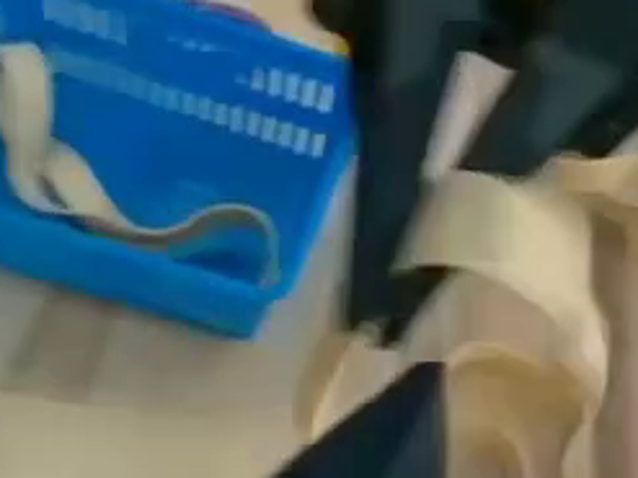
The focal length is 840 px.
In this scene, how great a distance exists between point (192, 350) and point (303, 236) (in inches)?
2.68

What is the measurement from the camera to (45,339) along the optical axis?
0.323 meters

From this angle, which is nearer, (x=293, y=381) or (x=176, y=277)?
(x=176, y=277)

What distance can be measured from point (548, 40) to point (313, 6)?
53mm

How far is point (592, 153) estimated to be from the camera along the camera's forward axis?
172 mm

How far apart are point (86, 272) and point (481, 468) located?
0.509 feet

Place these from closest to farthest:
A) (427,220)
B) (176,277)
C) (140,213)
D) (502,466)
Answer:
(427,220), (176,277), (502,466), (140,213)

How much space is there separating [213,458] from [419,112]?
20.0 cm

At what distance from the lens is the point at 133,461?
30.0 centimetres

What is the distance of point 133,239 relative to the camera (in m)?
0.341

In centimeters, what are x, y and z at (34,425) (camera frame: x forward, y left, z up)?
(30.5, 9.1, -6.2)

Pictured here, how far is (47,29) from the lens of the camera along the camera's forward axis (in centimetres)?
37.0

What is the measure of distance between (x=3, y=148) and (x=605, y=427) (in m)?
0.259

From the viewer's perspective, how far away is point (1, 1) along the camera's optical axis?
1.160 ft

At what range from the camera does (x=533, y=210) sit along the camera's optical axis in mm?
136

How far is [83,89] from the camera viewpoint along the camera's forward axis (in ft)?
1.254

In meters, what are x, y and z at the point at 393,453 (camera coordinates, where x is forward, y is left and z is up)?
(0.077, -0.007, -0.020)

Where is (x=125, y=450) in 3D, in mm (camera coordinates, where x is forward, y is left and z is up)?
(301, 62, -71)

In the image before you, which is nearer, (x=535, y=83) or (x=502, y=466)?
(x=535, y=83)

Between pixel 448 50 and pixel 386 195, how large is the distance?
26 millimetres

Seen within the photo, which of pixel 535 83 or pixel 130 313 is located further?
pixel 130 313

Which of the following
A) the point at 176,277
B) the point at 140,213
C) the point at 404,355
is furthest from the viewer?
the point at 140,213

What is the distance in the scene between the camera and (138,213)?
1.171 feet
